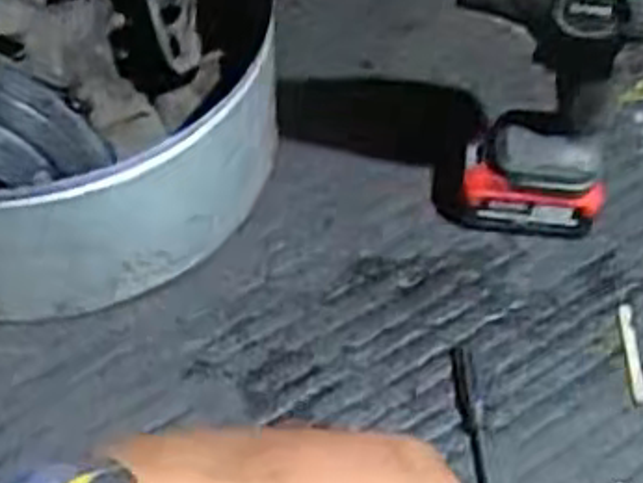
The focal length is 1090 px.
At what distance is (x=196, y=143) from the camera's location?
79.7 cm

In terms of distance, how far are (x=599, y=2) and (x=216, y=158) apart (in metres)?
0.300

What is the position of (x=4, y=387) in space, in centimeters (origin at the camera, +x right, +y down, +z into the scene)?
(-24.6, 11.3, 84.1)

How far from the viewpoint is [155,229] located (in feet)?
2.758

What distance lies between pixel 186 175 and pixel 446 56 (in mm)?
353

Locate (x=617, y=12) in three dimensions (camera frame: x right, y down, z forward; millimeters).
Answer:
(208, -161, 777)

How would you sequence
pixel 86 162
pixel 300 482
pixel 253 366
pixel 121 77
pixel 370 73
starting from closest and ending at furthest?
pixel 300 482
pixel 86 162
pixel 253 366
pixel 121 77
pixel 370 73

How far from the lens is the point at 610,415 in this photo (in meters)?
0.827

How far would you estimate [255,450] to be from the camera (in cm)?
55.6

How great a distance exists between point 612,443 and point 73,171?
1.430 ft

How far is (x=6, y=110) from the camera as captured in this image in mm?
760

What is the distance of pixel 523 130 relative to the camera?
875mm

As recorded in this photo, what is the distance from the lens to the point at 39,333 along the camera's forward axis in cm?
84.7

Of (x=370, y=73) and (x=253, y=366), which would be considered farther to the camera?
(x=370, y=73)

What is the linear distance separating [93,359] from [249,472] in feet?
1.104

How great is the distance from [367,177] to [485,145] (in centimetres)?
13.4

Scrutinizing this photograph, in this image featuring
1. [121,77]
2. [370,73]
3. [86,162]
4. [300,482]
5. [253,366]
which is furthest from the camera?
[370,73]

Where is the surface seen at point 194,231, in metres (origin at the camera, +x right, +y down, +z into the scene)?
(-0.100, -0.008, 0.858)

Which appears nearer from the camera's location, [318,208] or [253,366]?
[253,366]

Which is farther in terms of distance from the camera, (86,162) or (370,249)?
(370,249)

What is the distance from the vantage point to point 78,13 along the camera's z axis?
0.904 metres

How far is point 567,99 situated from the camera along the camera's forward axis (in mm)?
853

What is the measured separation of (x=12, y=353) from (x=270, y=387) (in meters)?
0.205
